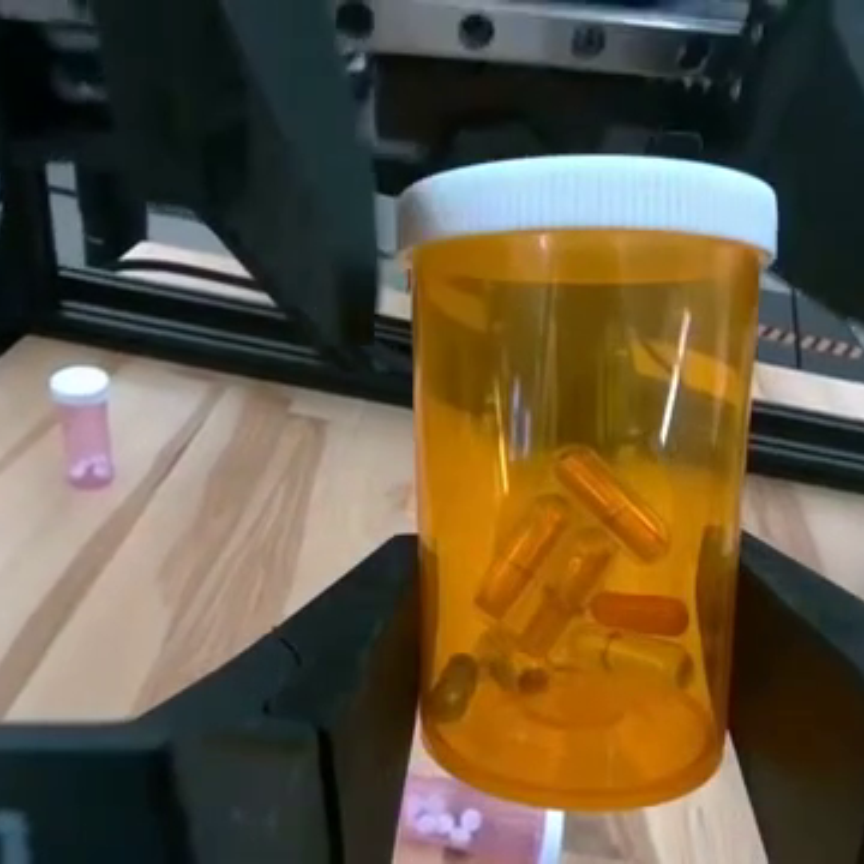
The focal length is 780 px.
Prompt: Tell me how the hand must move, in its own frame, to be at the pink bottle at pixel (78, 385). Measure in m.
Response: 0.217 metres to the left, 0.060 metres down, 0.280 metres forward.

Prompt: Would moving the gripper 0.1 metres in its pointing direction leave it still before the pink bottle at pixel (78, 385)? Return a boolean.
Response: True

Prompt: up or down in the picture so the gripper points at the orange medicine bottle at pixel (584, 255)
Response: Up.

